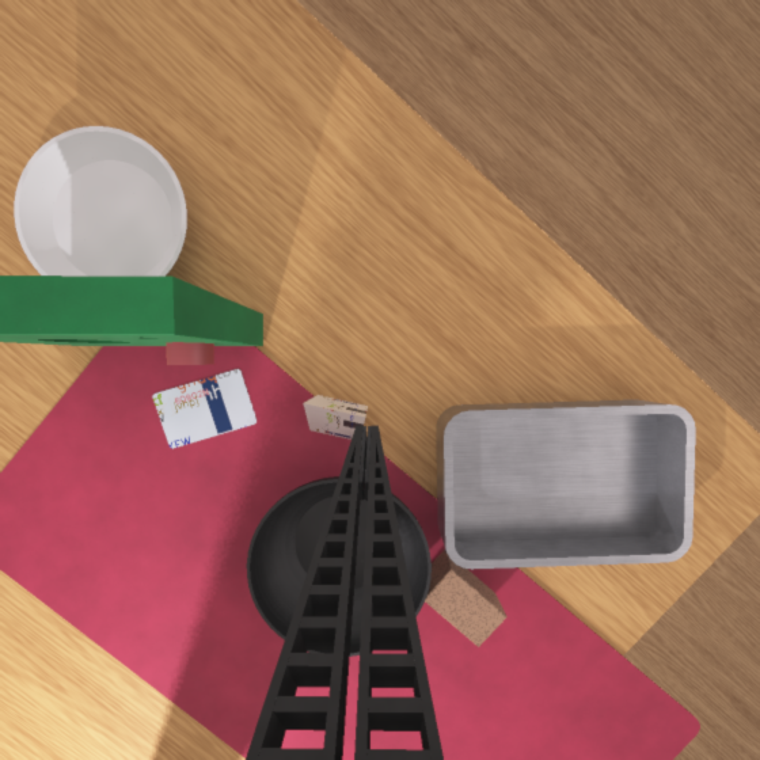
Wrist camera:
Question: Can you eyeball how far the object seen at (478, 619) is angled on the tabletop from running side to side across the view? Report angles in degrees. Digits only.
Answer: 42

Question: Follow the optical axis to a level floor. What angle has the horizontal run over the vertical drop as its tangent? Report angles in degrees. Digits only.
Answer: 3

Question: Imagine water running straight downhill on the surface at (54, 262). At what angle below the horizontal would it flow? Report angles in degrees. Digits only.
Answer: 38

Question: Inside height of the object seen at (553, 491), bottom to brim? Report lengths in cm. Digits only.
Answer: 2.9

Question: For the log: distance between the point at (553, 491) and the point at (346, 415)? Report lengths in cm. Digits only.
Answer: 21.1

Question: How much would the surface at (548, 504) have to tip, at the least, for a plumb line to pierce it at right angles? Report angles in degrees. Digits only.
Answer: 0

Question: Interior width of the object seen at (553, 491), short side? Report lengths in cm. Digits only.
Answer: 12.2

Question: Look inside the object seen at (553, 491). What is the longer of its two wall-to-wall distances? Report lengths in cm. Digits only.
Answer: 19.8

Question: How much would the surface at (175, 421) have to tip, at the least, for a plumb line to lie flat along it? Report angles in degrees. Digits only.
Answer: 90

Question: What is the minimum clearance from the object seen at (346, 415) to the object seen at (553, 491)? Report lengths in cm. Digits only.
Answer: 6.7

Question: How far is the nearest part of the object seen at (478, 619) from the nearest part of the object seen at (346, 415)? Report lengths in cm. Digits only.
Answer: 13.4

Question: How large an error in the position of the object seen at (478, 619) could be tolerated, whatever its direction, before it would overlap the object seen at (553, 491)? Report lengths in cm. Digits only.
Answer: 0.8

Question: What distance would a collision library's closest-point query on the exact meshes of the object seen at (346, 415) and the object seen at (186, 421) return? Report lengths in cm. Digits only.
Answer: 5.1

